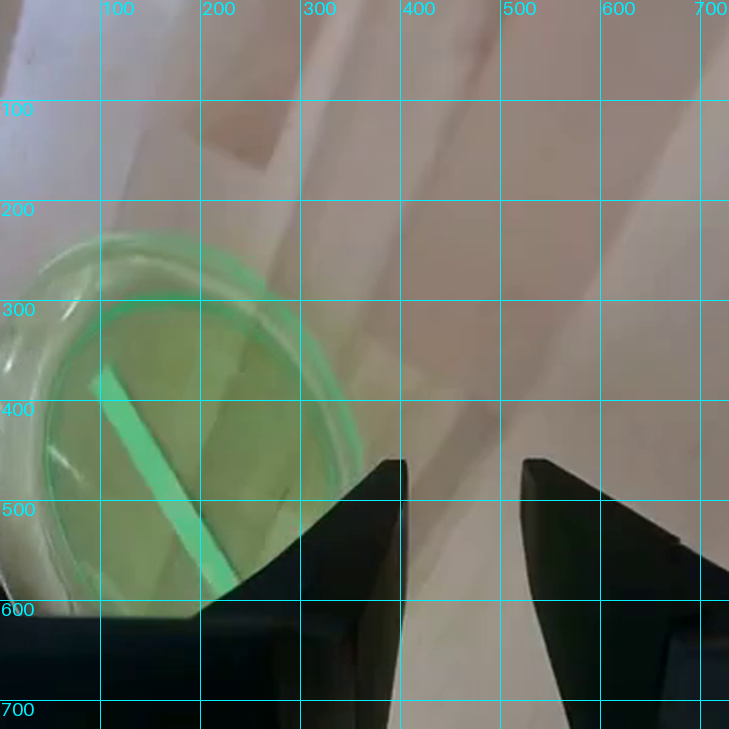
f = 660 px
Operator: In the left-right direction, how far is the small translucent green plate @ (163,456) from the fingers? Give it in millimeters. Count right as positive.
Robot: -88
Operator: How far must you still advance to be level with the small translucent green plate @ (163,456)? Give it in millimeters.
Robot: 93
